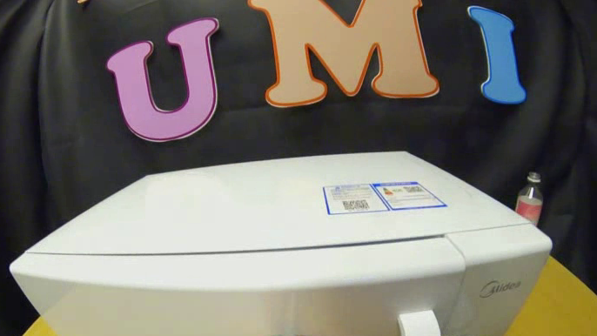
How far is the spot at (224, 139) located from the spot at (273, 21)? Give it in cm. ~29.1 cm
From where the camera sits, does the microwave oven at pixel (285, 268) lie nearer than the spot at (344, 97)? yep
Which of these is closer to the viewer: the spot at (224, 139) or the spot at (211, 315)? the spot at (211, 315)
